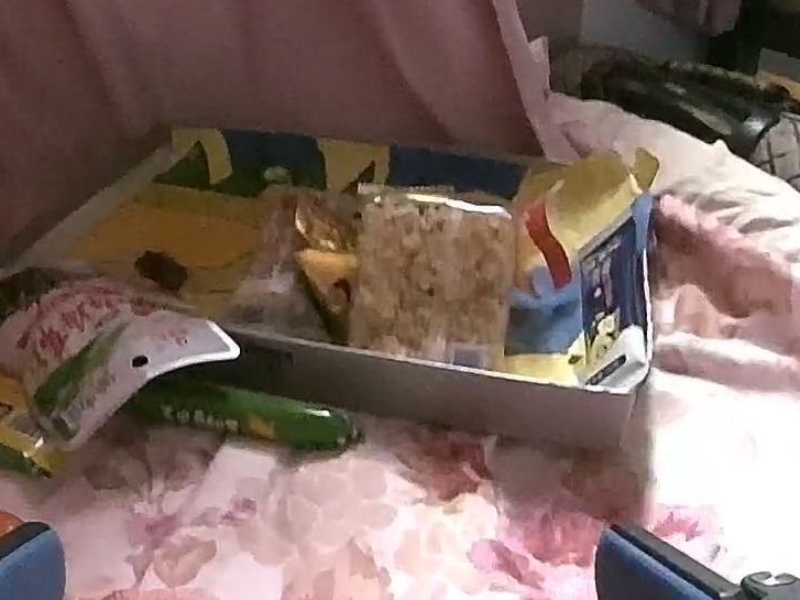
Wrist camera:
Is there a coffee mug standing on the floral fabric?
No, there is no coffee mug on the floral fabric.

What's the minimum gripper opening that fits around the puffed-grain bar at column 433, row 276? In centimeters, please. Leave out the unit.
7.4

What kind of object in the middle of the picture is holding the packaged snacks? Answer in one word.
Box

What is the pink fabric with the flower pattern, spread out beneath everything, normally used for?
Covering a bed or table

